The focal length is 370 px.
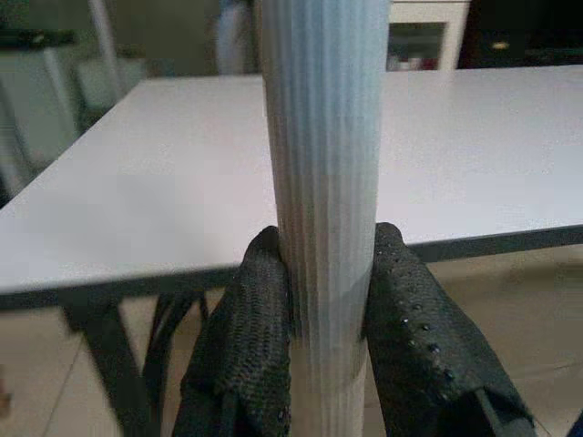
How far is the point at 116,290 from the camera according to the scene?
0.708 feet

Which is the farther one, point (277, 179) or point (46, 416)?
point (46, 416)

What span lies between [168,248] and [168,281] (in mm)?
24

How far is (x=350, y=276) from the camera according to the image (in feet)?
0.239

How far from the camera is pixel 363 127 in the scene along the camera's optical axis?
0.062 m

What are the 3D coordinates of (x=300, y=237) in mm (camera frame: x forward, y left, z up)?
(70, -2, -4)

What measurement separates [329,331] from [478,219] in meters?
0.212

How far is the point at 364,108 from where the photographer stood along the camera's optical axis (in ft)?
0.199

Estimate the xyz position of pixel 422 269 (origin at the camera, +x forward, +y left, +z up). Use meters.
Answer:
(0.077, -0.028, -0.011)

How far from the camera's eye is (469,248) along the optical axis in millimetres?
248

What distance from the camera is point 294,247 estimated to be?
73 millimetres

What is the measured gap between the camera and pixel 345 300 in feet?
0.248

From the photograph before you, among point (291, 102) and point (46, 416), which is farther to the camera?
point (46, 416)

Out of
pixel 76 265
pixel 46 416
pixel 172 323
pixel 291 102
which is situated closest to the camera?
pixel 291 102

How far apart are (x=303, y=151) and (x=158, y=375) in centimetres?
47.0

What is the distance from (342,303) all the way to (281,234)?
0.019 m

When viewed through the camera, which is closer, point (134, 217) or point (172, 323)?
point (134, 217)

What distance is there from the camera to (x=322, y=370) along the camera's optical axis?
89 millimetres

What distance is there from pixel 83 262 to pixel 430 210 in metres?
0.234

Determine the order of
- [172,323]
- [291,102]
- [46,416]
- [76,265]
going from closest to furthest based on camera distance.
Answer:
1. [291,102]
2. [76,265]
3. [172,323]
4. [46,416]

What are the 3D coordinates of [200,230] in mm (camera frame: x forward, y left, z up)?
(248, 61, -9)

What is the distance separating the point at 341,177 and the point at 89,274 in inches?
7.82

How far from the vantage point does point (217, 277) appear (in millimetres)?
219
